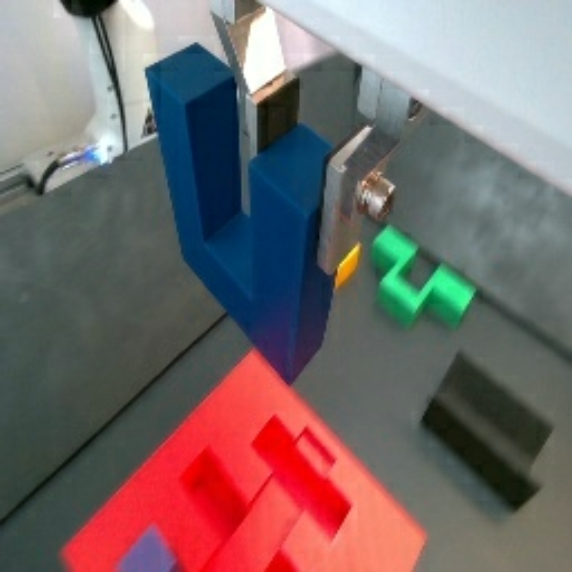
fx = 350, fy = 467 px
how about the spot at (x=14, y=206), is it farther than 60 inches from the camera no
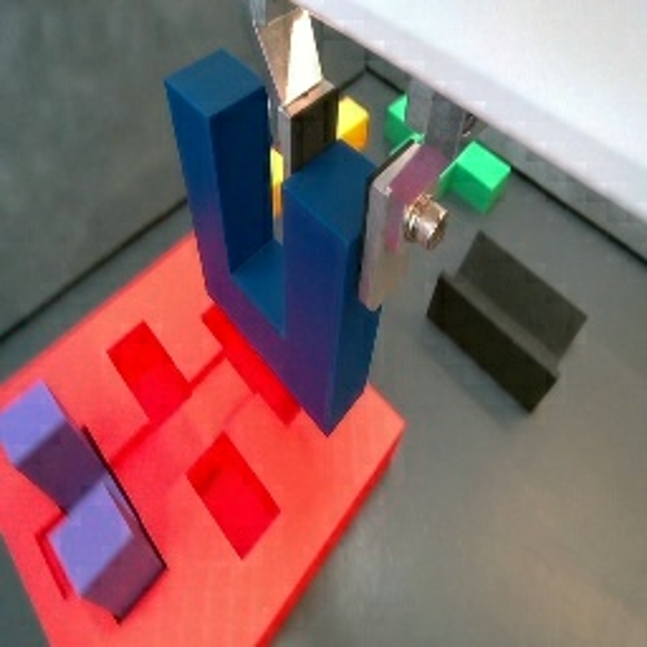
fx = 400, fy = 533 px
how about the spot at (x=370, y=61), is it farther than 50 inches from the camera no
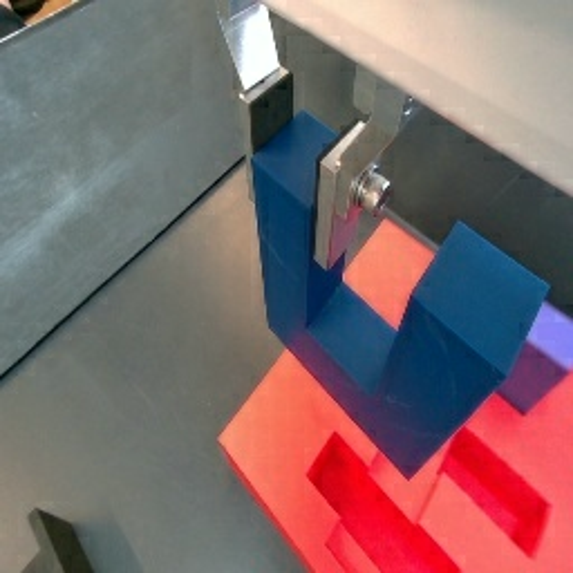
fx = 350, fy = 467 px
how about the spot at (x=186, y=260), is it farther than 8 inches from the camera yes
